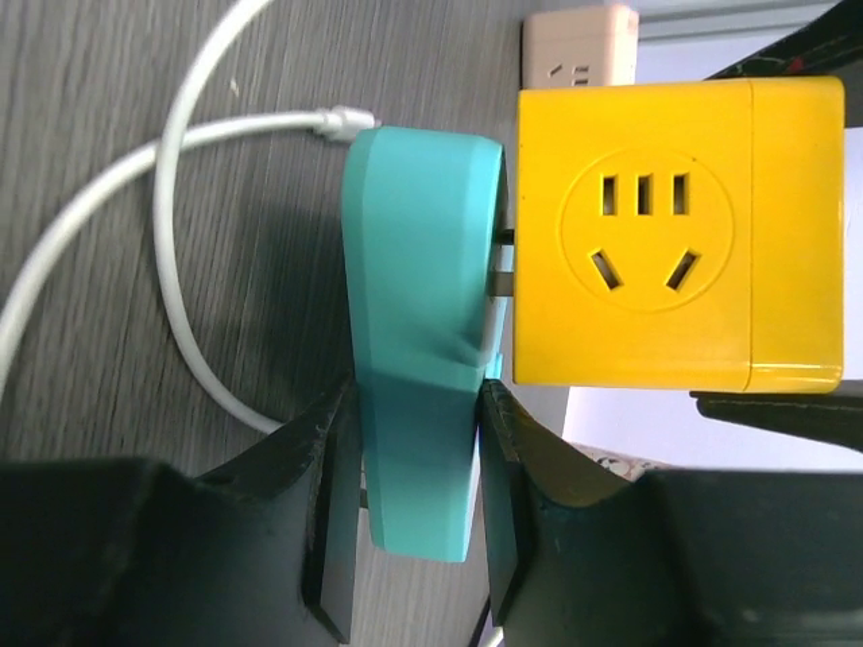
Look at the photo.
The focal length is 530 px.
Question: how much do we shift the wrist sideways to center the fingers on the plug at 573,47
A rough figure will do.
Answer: Right by 3in

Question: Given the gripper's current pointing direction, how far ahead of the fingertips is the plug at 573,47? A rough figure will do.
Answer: 8in

